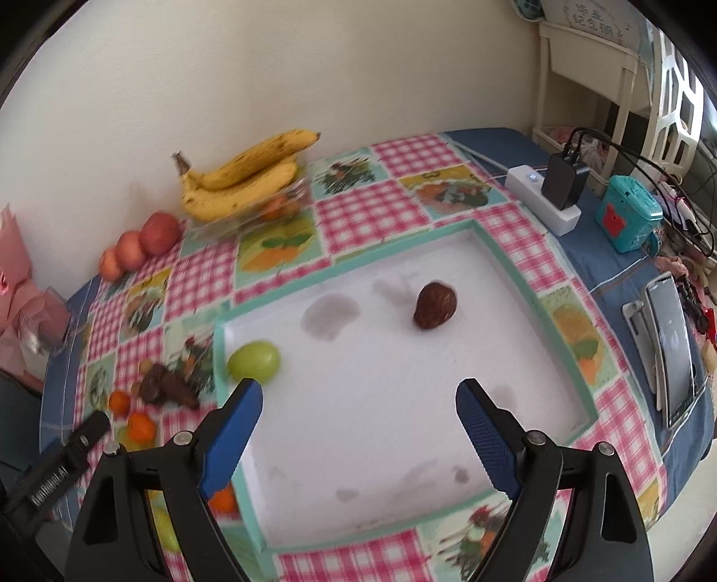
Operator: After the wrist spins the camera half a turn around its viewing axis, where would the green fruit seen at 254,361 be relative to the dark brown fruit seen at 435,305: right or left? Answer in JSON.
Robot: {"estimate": "right"}
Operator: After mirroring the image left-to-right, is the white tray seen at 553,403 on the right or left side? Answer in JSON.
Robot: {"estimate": "left"}
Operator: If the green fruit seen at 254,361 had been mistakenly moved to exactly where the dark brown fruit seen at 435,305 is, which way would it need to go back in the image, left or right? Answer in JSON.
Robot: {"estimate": "left"}
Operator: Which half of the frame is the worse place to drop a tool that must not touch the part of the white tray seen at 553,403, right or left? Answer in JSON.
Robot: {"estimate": "right"}
